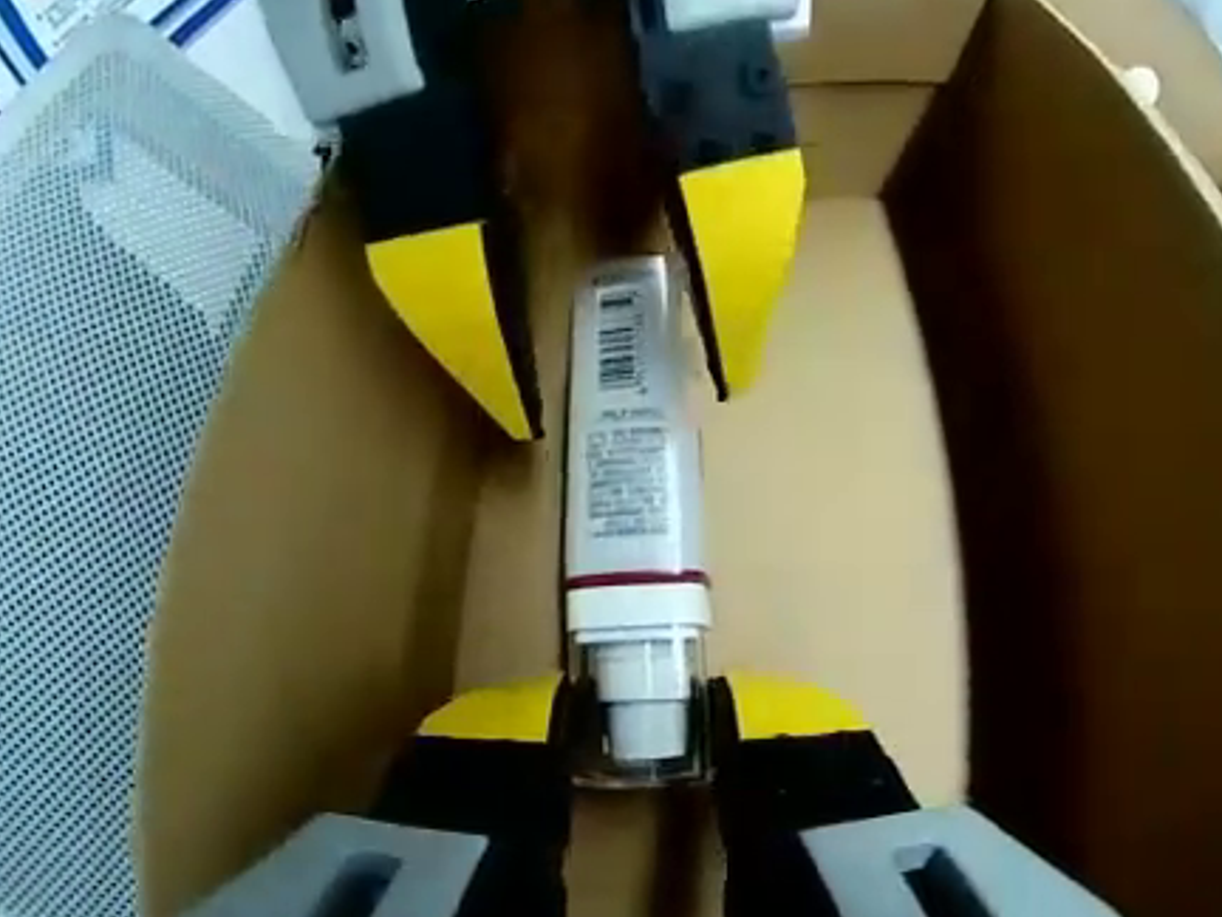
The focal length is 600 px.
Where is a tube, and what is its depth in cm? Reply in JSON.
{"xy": [640, 595], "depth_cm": 11.2}
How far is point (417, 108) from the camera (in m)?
0.079
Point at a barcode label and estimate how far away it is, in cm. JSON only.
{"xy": [620, 315], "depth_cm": 14.5}
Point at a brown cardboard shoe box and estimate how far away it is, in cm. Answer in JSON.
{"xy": [1067, 482], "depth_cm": 10.2}
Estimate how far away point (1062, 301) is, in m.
0.104
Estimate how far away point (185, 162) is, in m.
0.180
